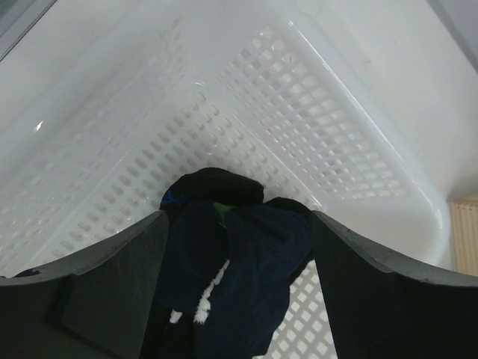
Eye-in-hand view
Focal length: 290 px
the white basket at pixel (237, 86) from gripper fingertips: 0.12 m
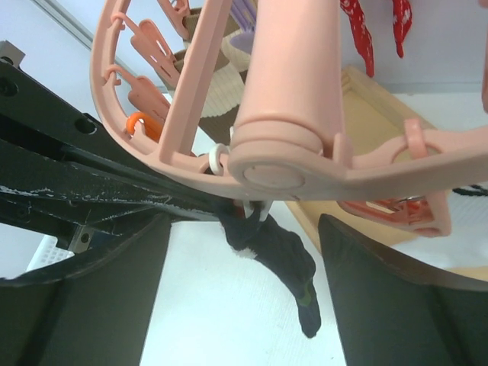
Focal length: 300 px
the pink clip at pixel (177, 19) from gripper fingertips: 0.19 m
